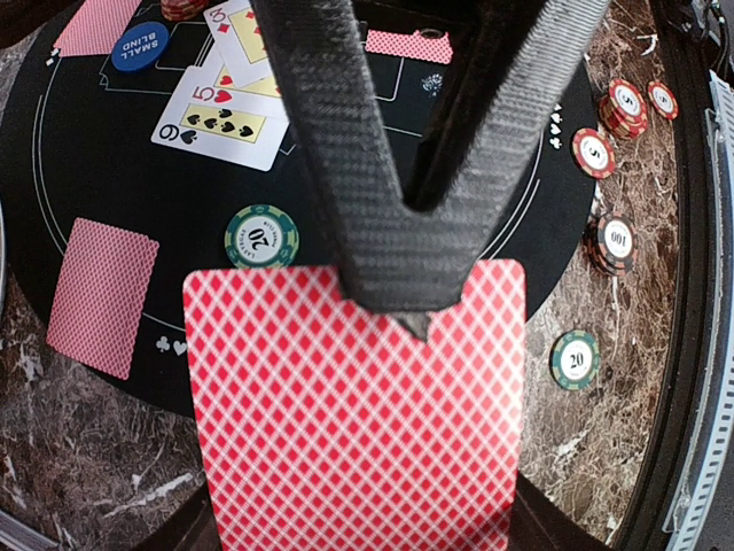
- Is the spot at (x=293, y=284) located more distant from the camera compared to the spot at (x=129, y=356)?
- No
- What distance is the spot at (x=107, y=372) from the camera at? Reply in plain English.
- Around 20.7 cm.
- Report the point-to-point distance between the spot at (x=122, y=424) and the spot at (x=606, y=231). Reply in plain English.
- Best guess: 34.1 cm.
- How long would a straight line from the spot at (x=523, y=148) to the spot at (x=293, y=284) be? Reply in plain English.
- It comes to 4.3 cm.
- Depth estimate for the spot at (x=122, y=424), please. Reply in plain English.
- The spot at (x=122, y=424) sits about 20.7 cm away.
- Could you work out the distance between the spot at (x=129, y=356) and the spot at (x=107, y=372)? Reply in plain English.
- roughly 2.0 cm
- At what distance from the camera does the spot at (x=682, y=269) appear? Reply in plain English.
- I'd say 24.4 cm.
